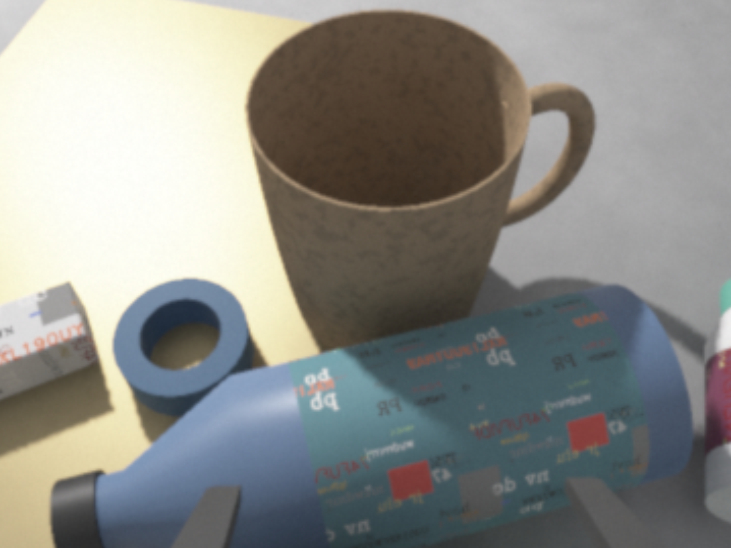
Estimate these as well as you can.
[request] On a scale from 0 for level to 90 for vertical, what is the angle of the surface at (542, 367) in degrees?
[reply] 3
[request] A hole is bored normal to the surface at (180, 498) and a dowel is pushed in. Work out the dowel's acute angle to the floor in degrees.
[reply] 55
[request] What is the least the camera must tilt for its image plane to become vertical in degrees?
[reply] 56
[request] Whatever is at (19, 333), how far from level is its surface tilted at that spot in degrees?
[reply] 0
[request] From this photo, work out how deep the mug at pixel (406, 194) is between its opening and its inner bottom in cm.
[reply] 10.2
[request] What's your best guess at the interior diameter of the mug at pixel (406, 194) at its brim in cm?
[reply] 9.0
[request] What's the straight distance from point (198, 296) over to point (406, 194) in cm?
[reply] 10.3
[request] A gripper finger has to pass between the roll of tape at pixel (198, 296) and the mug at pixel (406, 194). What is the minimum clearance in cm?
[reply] 2.0
